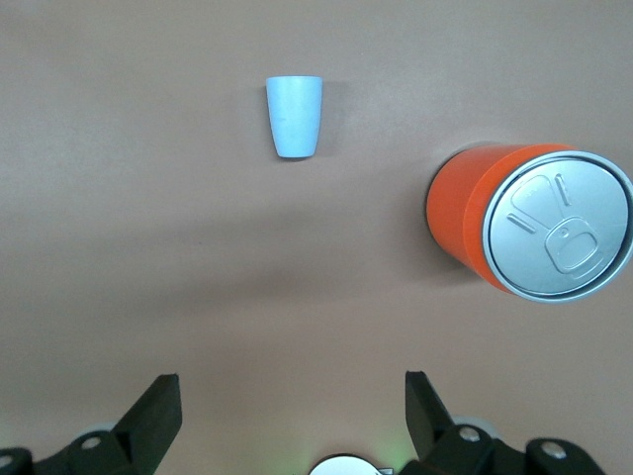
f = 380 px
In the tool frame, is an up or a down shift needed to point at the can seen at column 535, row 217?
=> up
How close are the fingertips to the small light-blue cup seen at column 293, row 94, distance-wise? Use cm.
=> 41.9
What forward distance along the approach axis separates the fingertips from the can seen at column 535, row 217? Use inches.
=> 9.2
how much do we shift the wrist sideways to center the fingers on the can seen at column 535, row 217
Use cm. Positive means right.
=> 23.6
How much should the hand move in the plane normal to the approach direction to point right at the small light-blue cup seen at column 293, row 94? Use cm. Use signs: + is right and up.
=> [-1.9, 20.8]
